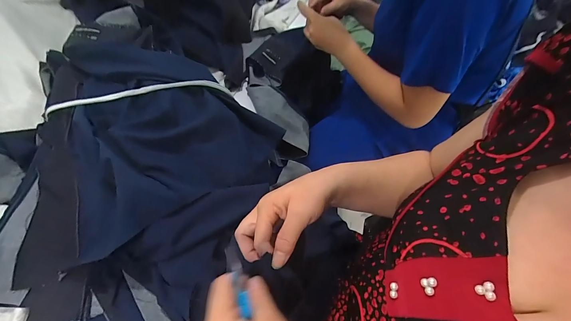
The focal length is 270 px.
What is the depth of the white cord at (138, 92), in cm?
52.3
